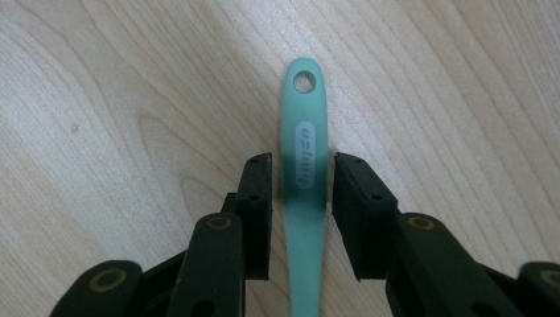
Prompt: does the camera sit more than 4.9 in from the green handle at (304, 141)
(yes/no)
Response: No.

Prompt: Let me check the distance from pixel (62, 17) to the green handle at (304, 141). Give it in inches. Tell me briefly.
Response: roughly 3.9 in

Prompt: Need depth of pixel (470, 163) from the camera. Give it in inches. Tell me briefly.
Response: Approximately 4.5 in.

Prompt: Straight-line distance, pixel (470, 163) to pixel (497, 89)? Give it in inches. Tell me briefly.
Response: That's roughly 1.2 in.

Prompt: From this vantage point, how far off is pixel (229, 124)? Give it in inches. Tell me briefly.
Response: I'd estimate 4.4 in.

